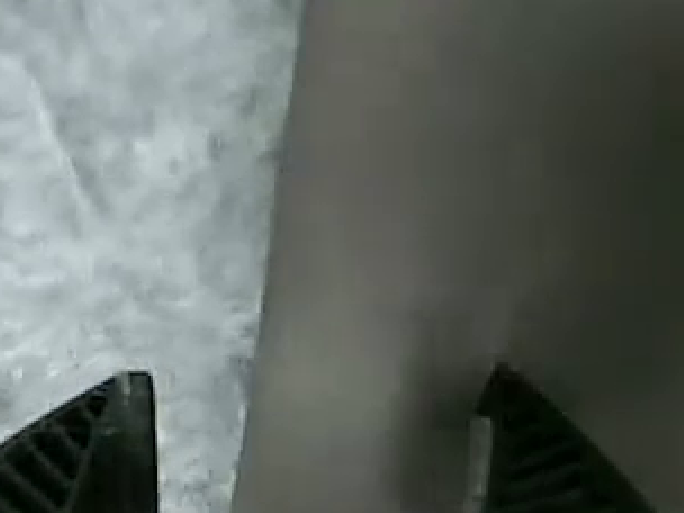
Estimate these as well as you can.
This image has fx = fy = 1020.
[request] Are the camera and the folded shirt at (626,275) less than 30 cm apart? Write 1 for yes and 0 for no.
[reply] 1
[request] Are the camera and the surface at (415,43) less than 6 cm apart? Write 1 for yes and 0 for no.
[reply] 0
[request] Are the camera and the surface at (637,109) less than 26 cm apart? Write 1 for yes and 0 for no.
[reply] 1
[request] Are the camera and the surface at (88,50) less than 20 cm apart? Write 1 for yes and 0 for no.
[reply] 1
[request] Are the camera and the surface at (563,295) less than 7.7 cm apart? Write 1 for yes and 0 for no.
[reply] 0
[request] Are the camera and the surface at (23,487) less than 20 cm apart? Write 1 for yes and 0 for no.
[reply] 1
